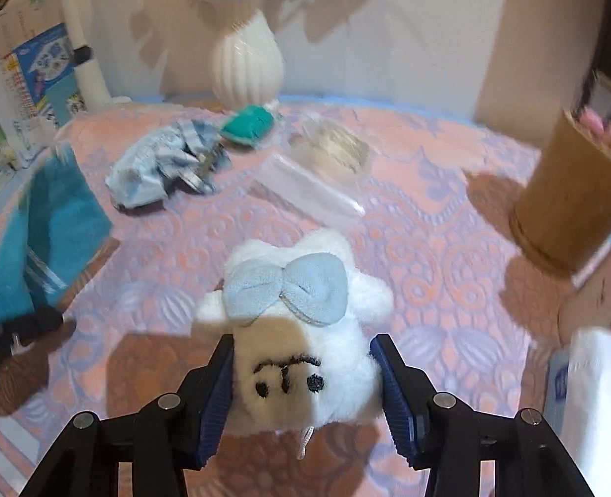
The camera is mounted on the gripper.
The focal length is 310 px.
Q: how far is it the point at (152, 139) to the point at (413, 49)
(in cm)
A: 33.4 centimetres.
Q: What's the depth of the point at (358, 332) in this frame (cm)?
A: 10.4 centimetres.
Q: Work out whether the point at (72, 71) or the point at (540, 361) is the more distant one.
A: The point at (72, 71).
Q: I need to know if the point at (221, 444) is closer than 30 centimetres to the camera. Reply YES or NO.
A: YES.
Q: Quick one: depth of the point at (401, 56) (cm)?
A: 33.5 centimetres.
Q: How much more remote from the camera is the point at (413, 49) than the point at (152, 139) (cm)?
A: 8.3 centimetres.
